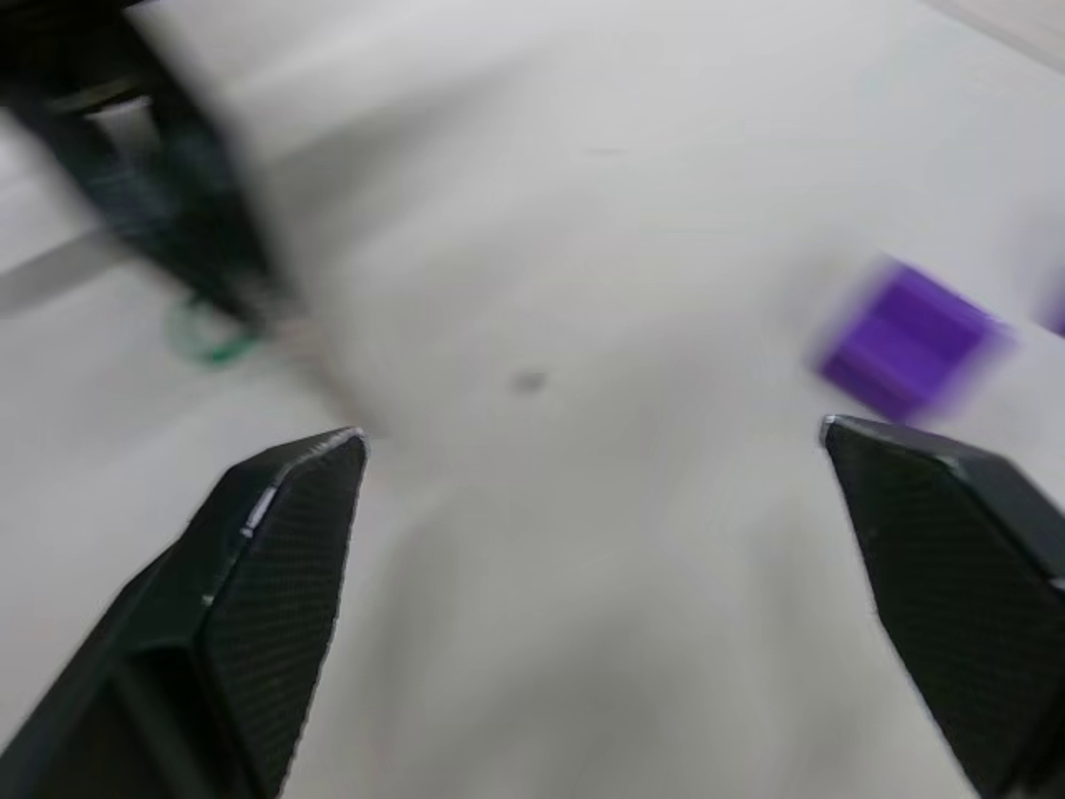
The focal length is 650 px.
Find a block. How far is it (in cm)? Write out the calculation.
Position in the image: (919, 337)
Edges: (872, 406), (954, 293)
Apparent size = √((954 − 872)² + (406 − 293)²) = 140 px
Physical size ≈ 3.5 cm
Depth = focal length × physical size / apparent size = 650 × 3.5 / 140 = 16.2 cm
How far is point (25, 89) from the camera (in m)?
0.12
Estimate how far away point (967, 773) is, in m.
0.07
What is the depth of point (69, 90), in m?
0.12
